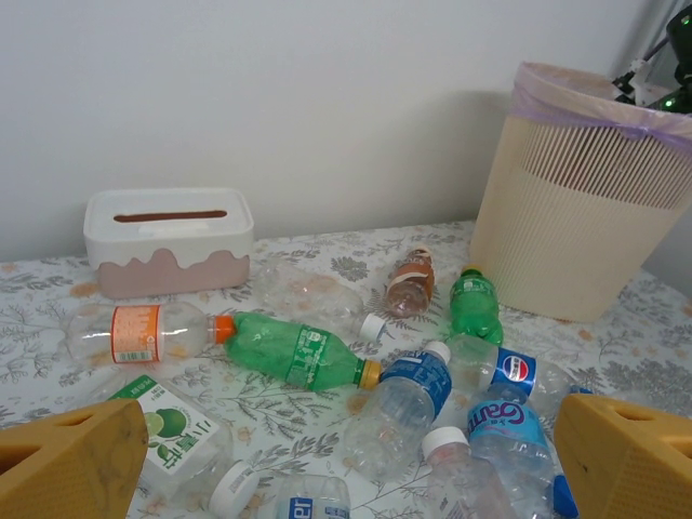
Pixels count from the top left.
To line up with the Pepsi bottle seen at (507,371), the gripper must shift right.
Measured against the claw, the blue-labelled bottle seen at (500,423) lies right.
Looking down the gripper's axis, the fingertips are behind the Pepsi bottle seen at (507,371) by 11.2 inches.
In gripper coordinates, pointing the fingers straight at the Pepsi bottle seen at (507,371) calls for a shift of 6.7 inches right and 8.8 inches down.
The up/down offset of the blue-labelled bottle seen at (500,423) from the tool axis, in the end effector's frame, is 9.2 inches down.
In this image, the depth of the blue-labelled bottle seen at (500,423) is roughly 15.4 inches.
